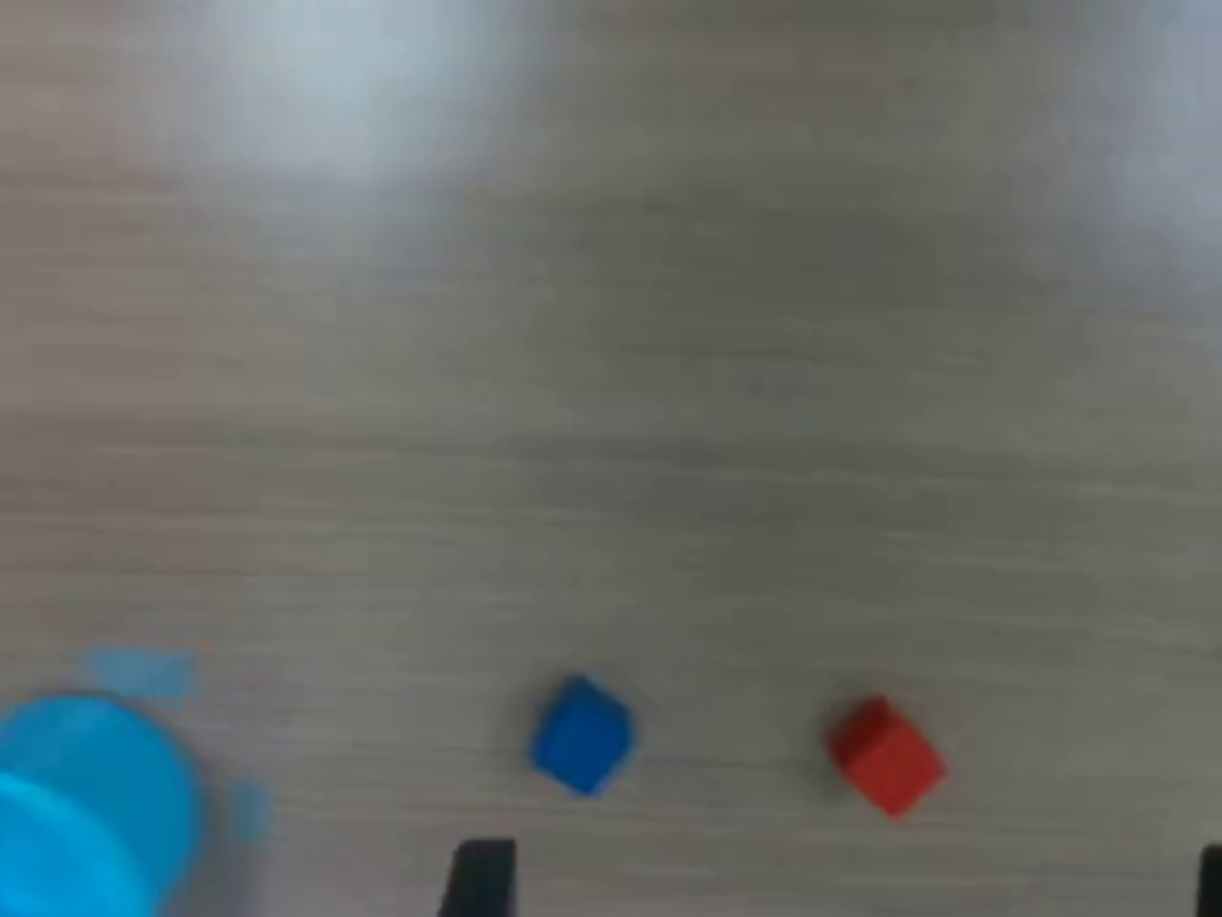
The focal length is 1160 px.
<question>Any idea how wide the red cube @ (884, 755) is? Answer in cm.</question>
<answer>3.6 cm</answer>
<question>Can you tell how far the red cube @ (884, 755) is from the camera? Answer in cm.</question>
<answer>38.6 cm</answer>
